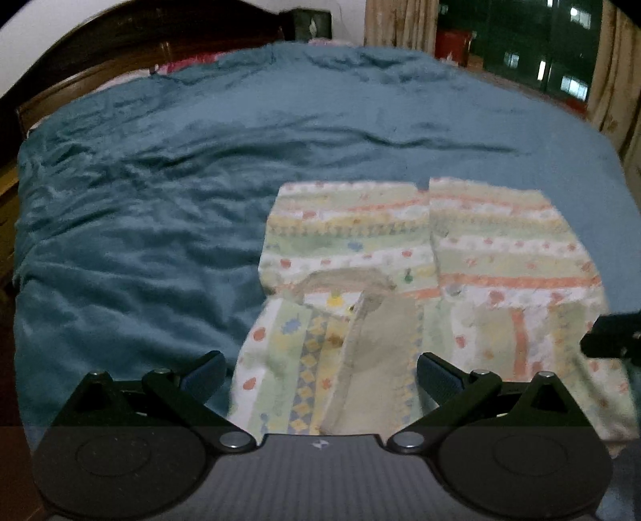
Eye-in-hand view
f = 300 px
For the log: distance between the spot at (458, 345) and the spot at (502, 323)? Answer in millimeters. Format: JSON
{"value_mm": 38}
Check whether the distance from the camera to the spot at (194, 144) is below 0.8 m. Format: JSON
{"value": true}
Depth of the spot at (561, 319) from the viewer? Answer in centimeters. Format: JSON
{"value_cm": 17}
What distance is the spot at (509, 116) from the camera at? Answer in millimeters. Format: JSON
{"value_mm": 636}
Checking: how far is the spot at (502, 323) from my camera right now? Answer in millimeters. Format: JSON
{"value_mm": 167}
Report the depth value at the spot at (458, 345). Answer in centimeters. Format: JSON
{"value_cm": 16}
